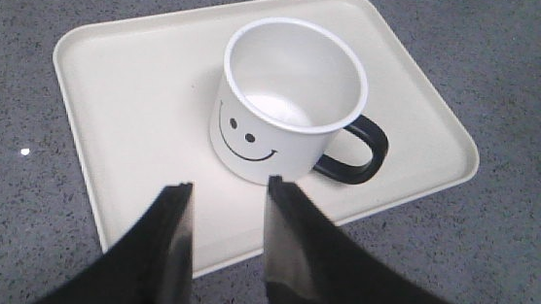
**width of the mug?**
~0.095 metres

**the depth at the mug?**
~0.355 metres

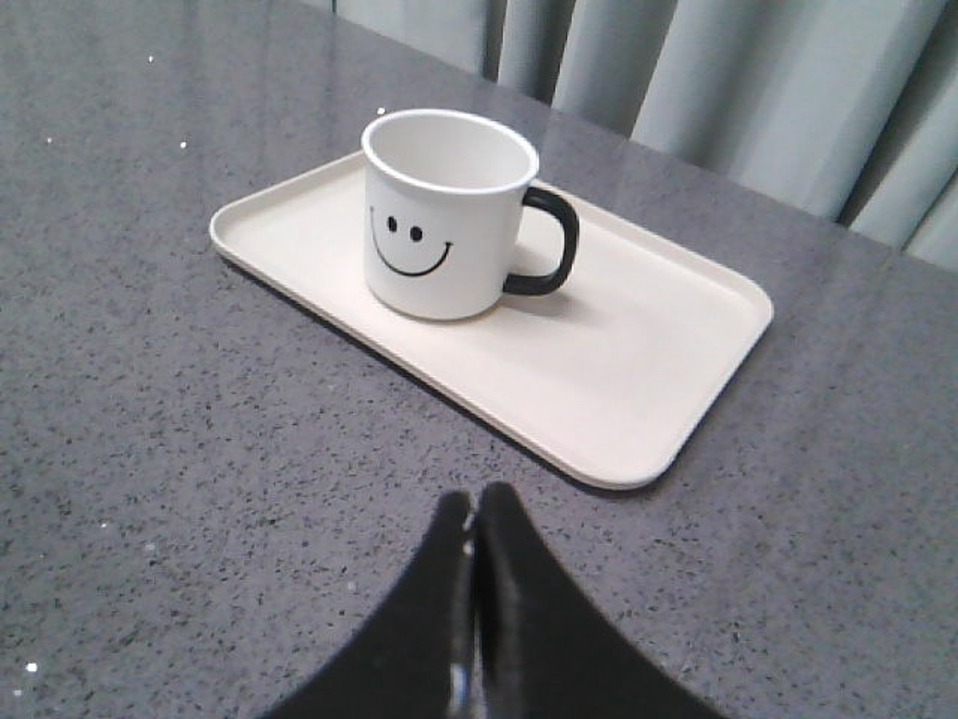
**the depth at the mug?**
~0.442 metres

